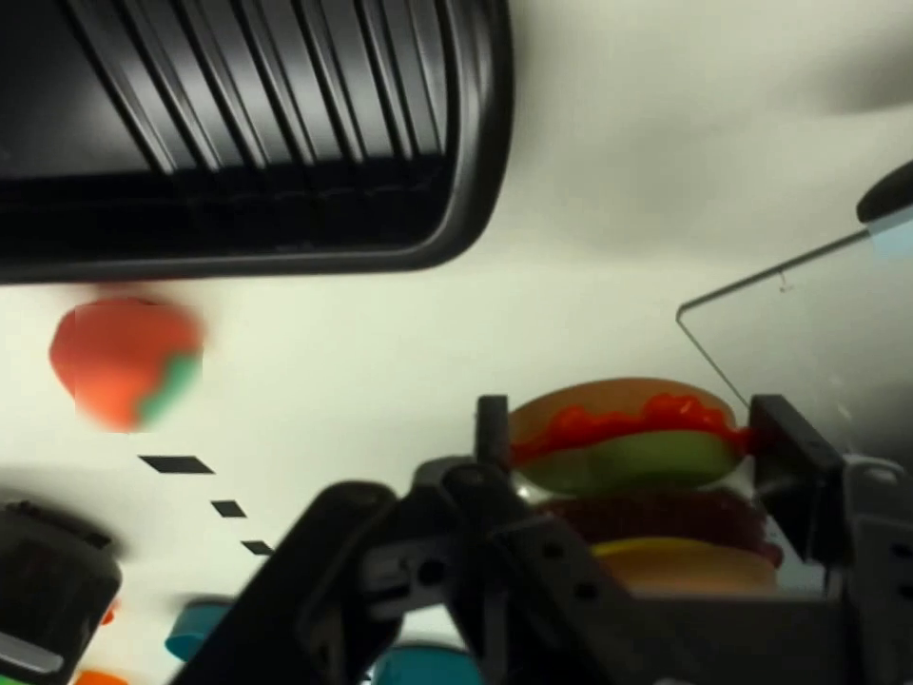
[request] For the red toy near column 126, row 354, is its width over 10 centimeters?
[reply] No
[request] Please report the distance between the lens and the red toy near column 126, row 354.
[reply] 27.5 centimeters
